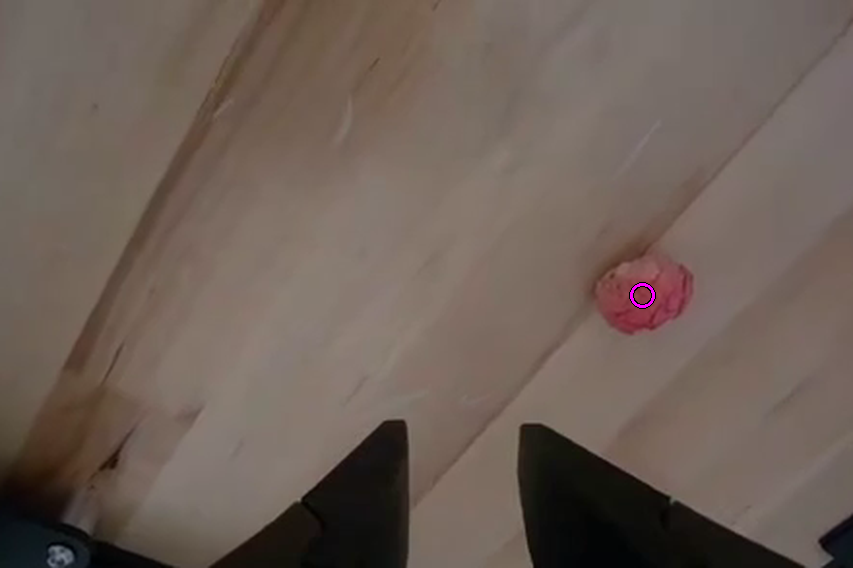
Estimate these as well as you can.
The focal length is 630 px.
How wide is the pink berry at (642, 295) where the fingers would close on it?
0.029 m
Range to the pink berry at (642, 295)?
0.194 m
